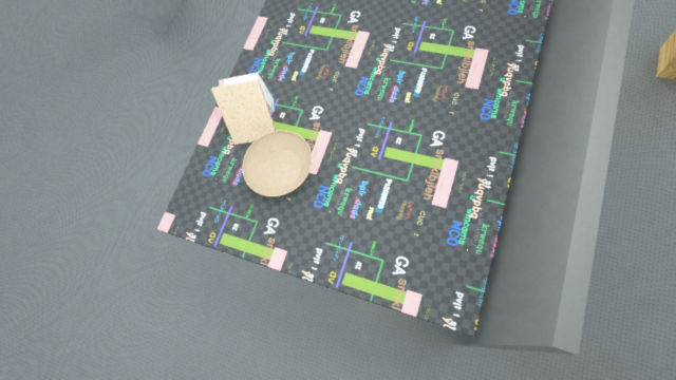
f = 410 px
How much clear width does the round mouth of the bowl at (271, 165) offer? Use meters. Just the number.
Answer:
0.161
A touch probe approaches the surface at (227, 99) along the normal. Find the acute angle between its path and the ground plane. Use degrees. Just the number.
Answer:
32
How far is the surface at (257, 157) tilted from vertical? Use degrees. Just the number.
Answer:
48
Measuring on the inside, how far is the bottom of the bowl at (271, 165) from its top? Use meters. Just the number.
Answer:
0.036
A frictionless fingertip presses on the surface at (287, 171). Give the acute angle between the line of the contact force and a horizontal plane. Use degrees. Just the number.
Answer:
90
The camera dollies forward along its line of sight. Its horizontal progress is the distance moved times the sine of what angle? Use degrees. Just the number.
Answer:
23
